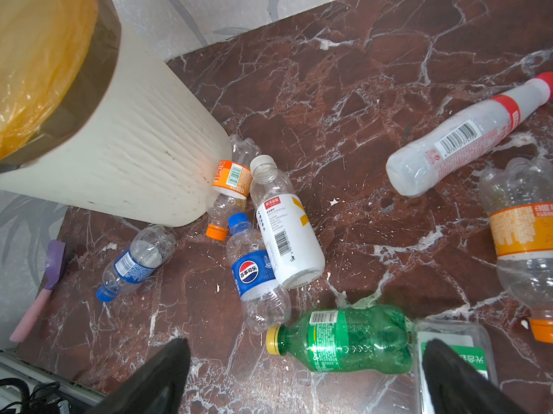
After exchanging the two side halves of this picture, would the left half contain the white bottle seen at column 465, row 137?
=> Yes
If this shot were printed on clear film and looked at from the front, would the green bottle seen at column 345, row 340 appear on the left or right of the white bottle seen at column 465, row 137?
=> Left
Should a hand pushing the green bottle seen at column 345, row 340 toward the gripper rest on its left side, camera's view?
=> No
